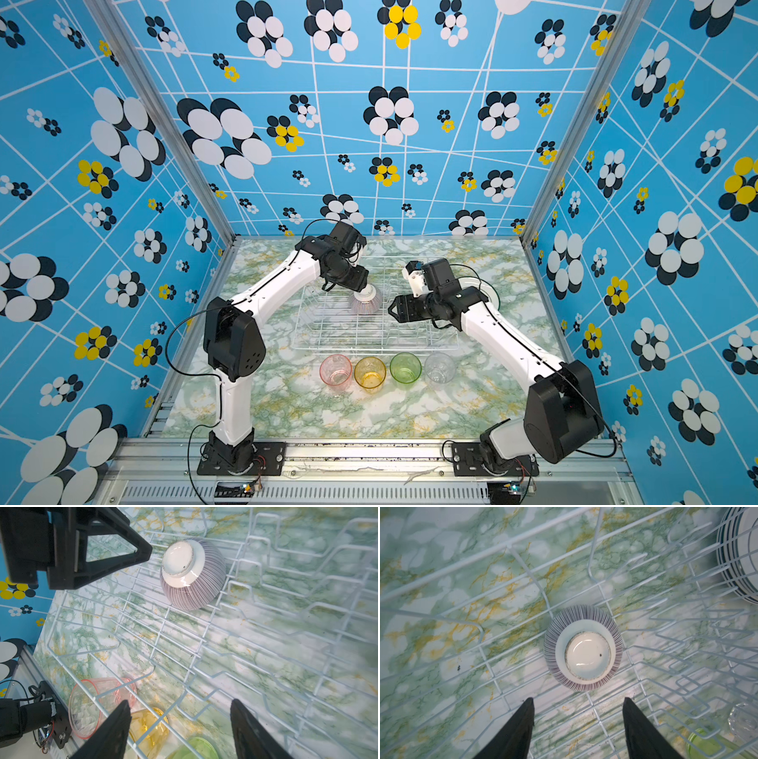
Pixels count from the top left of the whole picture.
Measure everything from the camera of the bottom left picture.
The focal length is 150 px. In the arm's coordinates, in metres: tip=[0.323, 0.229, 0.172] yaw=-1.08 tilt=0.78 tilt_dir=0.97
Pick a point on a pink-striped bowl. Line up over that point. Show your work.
Pink-striped bowl: at (194, 572)
Where the gripper would land: (220, 675)
Error right in the image ≈ -0.013 m
Error up in the image ≈ 0.135 m
Image right, in the arm's axes = (cos(yaw), sin(yaw)) = (cos(-1.08), sin(-1.08)) = (0.471, -0.882)
Image up, in the arm's axes = (-sin(yaw), cos(yaw)) = (0.882, 0.471)
Move = error right · image right + error up · image up = -0.013 · (0.471, -0.882) + 0.135 · (0.882, 0.471) = (0.113, 0.075) m
Goal = tip + move = (0.323, 0.229) + (0.113, 0.075) = (0.436, 0.304) m
Length of the move = √(0.113² + 0.075²) = 0.136 m
Lined up before the move (within 0.02 m)? 0.136 ≥ 0.02, so no
